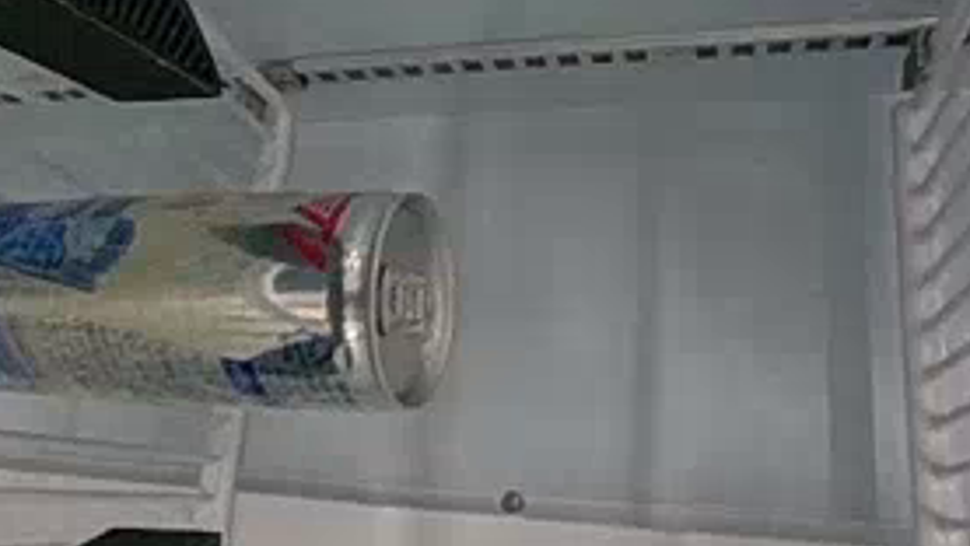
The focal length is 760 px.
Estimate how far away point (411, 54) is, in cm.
33.0
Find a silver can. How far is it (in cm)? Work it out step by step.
Pixel: (162, 302)
Edge pixels: (172, 396), (177, 193)
Apparent size = sqrt((177 - 172)^2 + (396 - 193)^2) = 203 px
Physical size: about 4.8 cm
Depth = focal length * physical size / apparent size = 760 * 4.8 / 203 = 18.0 cm
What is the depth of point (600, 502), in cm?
31.3
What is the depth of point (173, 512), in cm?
33.2
